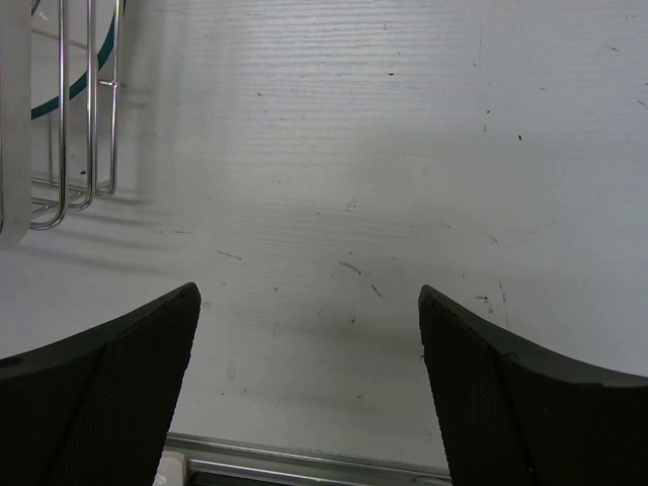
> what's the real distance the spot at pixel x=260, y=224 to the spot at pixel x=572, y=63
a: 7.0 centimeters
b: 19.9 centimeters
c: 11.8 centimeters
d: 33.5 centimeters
b
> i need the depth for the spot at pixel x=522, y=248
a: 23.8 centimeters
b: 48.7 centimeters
a
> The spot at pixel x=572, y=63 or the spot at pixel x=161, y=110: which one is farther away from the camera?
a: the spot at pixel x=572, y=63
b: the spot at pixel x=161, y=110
b
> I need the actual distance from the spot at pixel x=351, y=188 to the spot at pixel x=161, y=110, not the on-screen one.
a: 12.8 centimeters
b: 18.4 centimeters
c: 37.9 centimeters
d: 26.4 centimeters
a
